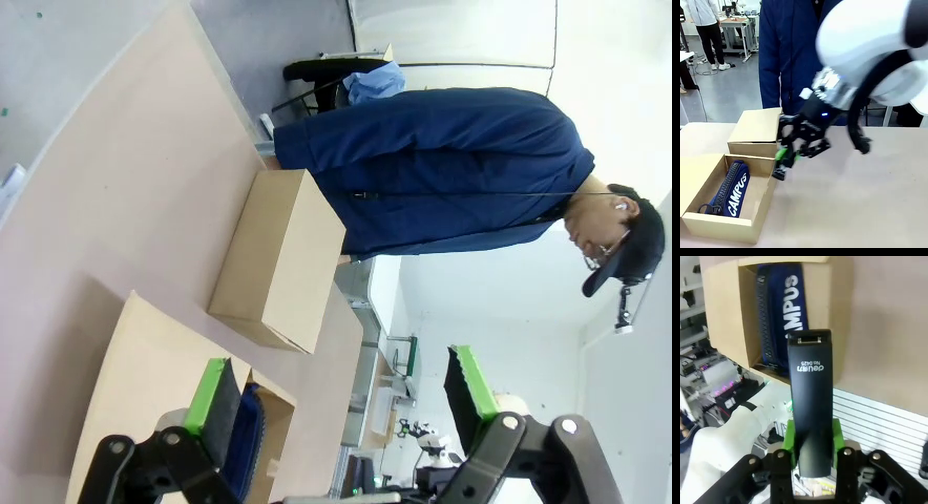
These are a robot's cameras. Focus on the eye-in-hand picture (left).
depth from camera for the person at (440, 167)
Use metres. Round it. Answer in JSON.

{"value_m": 0.7}

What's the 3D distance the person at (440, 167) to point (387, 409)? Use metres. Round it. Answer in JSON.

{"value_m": 2.1}

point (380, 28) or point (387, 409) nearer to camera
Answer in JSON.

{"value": "point (387, 409)"}

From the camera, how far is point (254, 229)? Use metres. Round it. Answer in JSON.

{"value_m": 0.5}

